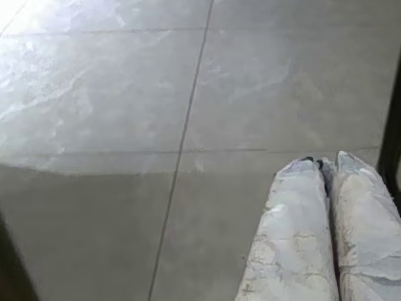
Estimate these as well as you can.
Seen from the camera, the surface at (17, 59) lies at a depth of 179.4 cm.
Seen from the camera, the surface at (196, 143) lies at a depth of 138.0 cm.
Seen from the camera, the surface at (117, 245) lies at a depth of 114.4 cm.
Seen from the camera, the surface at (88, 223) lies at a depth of 120.2 cm.
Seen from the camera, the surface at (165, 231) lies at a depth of 115.9 cm.
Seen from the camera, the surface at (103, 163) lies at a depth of 135.5 cm.
